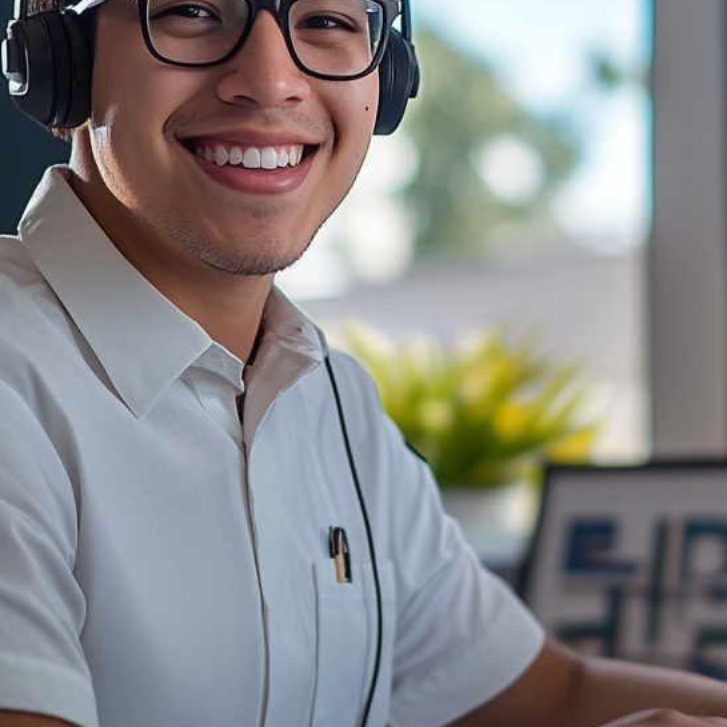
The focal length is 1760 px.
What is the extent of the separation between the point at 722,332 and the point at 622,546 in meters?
0.59

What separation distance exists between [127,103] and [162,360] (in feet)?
0.69

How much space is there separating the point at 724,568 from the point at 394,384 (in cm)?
70

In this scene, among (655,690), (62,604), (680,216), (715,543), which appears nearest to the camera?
(62,604)

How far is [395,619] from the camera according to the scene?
1.51 m

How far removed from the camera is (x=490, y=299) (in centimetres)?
316

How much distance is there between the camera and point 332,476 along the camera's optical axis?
56.7 inches

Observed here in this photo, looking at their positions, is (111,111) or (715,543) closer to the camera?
(111,111)

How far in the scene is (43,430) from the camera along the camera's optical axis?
3.70ft

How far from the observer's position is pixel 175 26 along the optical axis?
128cm

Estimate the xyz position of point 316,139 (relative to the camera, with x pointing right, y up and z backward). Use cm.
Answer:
(-4, 17, -137)

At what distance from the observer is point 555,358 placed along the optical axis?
310 cm

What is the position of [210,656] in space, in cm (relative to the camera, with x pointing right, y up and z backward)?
(-10, -20, -120)

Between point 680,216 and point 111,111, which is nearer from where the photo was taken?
point 111,111

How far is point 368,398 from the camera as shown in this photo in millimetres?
1573

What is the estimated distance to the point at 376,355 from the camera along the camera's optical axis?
299 centimetres

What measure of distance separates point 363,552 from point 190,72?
409mm

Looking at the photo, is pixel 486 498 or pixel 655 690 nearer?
pixel 655 690

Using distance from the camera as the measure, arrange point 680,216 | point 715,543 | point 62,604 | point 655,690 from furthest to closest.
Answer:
1. point 680,216
2. point 715,543
3. point 655,690
4. point 62,604

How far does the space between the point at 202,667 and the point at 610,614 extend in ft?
4.38

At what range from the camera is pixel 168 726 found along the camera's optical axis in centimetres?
117

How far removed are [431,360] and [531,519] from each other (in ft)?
1.18

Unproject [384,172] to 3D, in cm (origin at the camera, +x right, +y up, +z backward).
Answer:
(4, 35, -320)
